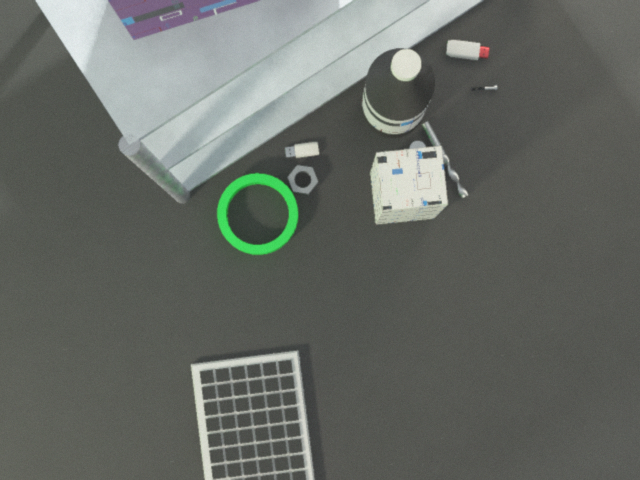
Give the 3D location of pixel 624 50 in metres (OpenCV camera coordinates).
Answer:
(0.373, -0.232, 1.840)

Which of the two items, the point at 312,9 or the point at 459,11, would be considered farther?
the point at 459,11

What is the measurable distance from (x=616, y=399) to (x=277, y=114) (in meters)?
0.535

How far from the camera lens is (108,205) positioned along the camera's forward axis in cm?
183.0

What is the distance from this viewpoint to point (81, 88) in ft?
6.032

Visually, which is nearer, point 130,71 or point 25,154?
point 130,71

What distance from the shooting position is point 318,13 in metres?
1.330

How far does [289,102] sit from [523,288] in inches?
14.28

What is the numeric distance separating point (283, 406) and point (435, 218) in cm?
29.3

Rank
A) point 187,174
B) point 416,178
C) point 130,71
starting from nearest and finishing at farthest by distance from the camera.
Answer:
point 130,71 → point 416,178 → point 187,174

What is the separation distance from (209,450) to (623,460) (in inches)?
19.61

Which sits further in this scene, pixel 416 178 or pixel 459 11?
pixel 459 11

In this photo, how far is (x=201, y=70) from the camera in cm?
132.7

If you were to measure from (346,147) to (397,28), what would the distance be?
15.7 centimetres

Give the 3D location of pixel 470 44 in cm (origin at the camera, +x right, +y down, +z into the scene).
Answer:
(18.3, -23.8, 183.0)

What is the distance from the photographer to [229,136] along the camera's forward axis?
182.2cm

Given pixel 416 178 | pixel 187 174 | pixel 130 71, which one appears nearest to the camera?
pixel 130 71

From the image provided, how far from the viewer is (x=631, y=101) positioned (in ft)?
6.025

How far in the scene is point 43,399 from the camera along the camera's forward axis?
5.958 ft

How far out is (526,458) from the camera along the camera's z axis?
181.1 cm

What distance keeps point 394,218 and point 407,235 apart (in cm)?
7.6

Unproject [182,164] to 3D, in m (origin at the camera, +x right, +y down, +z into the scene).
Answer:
(-0.166, -0.091, 1.820)

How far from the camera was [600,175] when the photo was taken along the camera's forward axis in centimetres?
183.1
